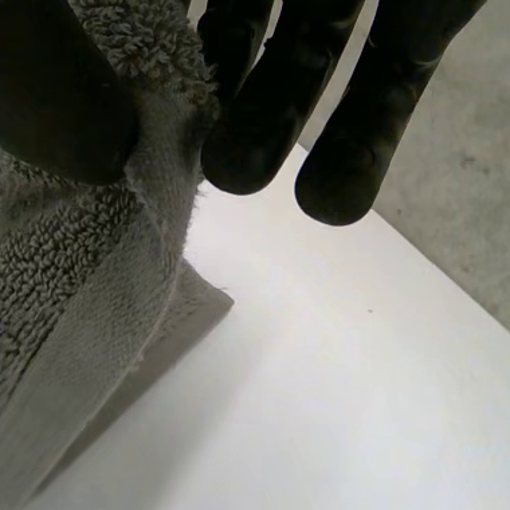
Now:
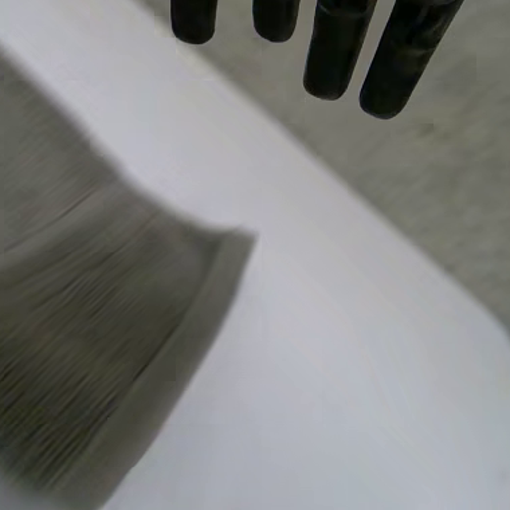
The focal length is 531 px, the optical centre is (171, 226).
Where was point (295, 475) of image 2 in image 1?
[288, 480]
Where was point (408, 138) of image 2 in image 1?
[446, 172]
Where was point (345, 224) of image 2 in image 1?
[377, 255]
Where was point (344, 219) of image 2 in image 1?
[376, 249]
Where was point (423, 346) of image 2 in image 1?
[452, 379]
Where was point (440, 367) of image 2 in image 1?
[471, 402]
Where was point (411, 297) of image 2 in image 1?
[444, 330]
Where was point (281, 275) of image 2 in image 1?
[297, 294]
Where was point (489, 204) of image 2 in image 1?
out of view
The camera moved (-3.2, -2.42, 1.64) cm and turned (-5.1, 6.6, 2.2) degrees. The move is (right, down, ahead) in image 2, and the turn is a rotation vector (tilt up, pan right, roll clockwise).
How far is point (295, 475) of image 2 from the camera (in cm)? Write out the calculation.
In image 1: (288, 480)
Lens distortion: small
With the camera's turn undone = (288, 480) rotated by (5.1, -6.6, -2.2) degrees = (230, 417)
Shift in x = 230 - 295 = -65 px
Pixels from centre = 230 - 171 = 59 px
Depth = (focal length × move right - pixels from centre × move ahead) / shift = (531 × (-3.2) - 59 × 1.64) / (-65) = (-1699.2 - 96.76) / (-65) = -1795.96 / (-65) = 27.6 cm
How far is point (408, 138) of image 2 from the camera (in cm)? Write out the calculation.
In image 1: (446, 172)
Lens distortion: small
With the camera's turn undone = (446, 172) rotated by (5.1, -6.6, -2.2) degrees = (373, 119)
Shift in x = 373 - 408 = -35 px
Pixels from centre = 373 - 171 = 202 px
Depth = (focal length × move right - pixels from centre × move ahead) / shift = (531 × (-3.2) - 202 × 1.64) / (-35) = (-1699.2 - 331.28) / (-35) = -2030.48 / (-35) = 58.0 cm
